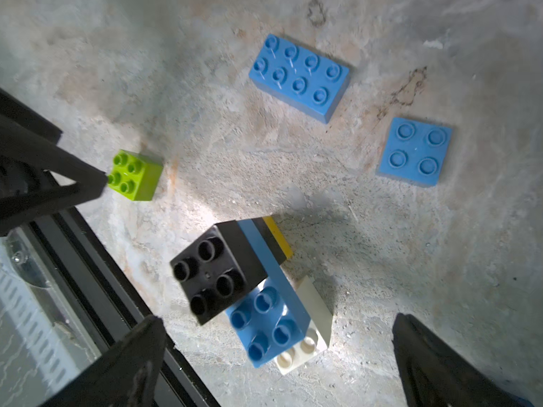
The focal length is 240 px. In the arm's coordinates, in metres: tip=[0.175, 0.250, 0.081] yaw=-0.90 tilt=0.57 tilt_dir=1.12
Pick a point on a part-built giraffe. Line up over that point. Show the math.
Part-built giraffe: at (259, 297)
Going straight down, the gripper lands at: (286, 308)
Error right in the picture ≈ -0.013 m
Error up in the picture ≈ 0.004 m
Picture right, in the arm's axes = (cos(yaw), sin(yaw)) = (cos(-0.90), sin(-0.90)) = (0.622, -0.783)
Picture up, in the arm's axes = (-sin(yaw), cos(yaw)) = (0.783, 0.622)
Move = error right * picture right + error up * picture up = -0.013 * (0.622, -0.783) + 0.004 * (0.783, 0.622) = (-0.005, 0.013) m
Goal = tip + move = (0.175, 0.250) + (-0.005, 0.013) = (0.170, 0.263) m
Distance to move = sqrt((-0.005)^2 + 0.013^2) = 0.014 m
Already lined up (within 0.02 m)? 0.014 < 0.02, so yes
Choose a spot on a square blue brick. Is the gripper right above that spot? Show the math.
Square blue brick: at (414, 150)
Going straight down, the gripper lands at: (286, 308)
Error right in the picture ≈ 0.066 m
Error up in the picture ≈ 0.075 m
Picture right, in the arm's axes = (cos(yaw), sin(yaw)) = (cos(-0.90), sin(-0.90)) = (0.622, -0.783)
Picture up, in the arm's axes = (-sin(yaw), cos(yaw)) = (0.783, 0.622)
Move = error right * picture right + error up * picture up = 0.066 * (0.622, -0.783) + 0.075 * (0.783, 0.622) = (0.100, -0.005) m
Goal = tip + move = (0.175, 0.250) + (0.100, -0.005) = (0.275, 0.245) m
Distance to move = sqrt(0.100^2 + (-0.005)^2) = 0.100 m
Lined up (within 0.02 m)? 0.100 >= 0.02, so no
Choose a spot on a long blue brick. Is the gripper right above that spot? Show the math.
Long blue brick: at (300, 76)
Going straight down, the gripper lands at: (286, 308)
Error right in the picture ≈ 0.000 m
Error up in the picture ≈ 0.122 m
Picture right, in the arm's axes = (cos(yaw), sin(yaw)) = (cos(-0.90), sin(-0.90)) = (0.622, -0.783)
Picture up, in the arm's axes = (-sin(yaw), cos(yaw)) = (0.783, 0.622)
Move = error right * picture right + error up * picture up = 0.000 * (0.622, -0.783) + 0.122 * (0.783, 0.622) = (0.096, 0.076) m
Goal = tip + move = (0.175, 0.250) + (0.096, 0.076) = (0.271, 0.326) m
Distance to move = sqrt(0.096^2 + 0.076^2) = 0.122 m
Lined up (within 0.02 m)? 0.122 >= 0.02, so no
